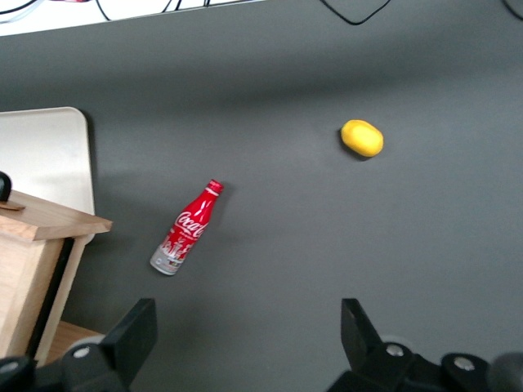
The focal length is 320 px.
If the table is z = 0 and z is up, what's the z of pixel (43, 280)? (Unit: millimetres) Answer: 255 mm
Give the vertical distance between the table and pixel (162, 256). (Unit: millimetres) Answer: 36 mm
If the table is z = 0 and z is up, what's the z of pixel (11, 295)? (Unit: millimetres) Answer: 261 mm
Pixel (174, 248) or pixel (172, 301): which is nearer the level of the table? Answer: Pixel (172, 301)
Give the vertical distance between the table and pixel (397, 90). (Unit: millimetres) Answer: 0 mm
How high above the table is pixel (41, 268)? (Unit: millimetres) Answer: 264 mm
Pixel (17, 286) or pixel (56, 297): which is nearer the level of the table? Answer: Pixel (56, 297)
